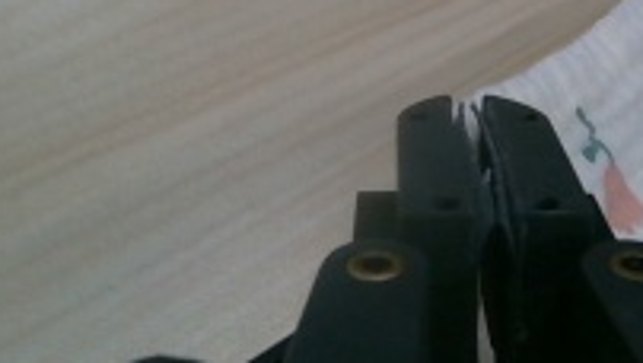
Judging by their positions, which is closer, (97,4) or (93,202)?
(93,202)

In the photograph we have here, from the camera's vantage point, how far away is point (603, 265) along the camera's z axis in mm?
68

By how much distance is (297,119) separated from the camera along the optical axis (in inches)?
6.23

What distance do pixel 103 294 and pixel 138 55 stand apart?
2.19 inches

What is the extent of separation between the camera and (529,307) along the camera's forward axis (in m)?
0.077

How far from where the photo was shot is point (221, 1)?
171 millimetres

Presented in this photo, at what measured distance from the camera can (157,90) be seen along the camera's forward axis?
154mm

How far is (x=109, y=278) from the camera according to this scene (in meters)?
0.132

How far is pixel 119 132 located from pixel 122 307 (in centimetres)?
3.7

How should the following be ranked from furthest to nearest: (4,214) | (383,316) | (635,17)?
(635,17), (4,214), (383,316)

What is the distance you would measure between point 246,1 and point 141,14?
1.01 inches

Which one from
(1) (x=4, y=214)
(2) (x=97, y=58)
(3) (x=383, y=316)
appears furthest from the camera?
(2) (x=97, y=58)

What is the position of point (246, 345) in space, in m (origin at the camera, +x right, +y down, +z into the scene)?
(-0.013, 0.029, 0.131)

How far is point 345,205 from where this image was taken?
15.0 centimetres

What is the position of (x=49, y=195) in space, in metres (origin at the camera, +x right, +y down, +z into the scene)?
(-0.051, 0.002, 0.137)

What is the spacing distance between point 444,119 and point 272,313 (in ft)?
0.178

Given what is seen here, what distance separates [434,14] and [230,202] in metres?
0.082

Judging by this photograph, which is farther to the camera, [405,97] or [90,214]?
[405,97]

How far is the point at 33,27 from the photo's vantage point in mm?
156

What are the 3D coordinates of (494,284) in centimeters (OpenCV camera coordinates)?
(2.2, 1.3, 8.7)

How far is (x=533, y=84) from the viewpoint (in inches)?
6.78

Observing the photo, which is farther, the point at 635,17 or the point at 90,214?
the point at 635,17

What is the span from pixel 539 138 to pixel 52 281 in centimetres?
8.9
